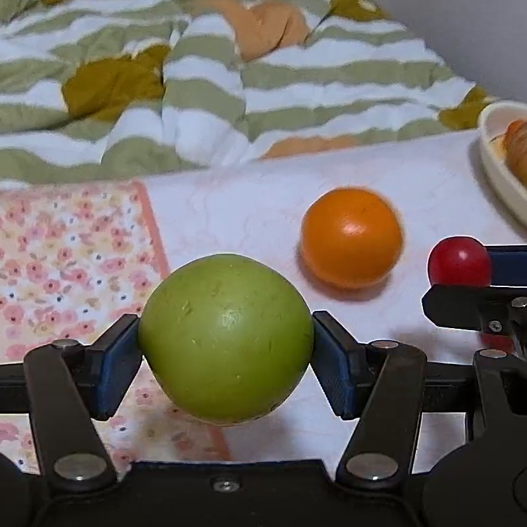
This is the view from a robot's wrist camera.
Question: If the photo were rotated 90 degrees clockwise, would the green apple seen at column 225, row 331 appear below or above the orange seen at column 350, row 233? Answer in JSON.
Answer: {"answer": "above"}

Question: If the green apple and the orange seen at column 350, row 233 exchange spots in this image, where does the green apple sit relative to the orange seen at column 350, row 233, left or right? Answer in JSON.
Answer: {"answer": "right"}

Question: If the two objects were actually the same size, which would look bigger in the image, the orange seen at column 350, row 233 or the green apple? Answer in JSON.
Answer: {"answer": "the green apple"}

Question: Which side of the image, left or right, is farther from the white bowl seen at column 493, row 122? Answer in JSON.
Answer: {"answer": "left"}

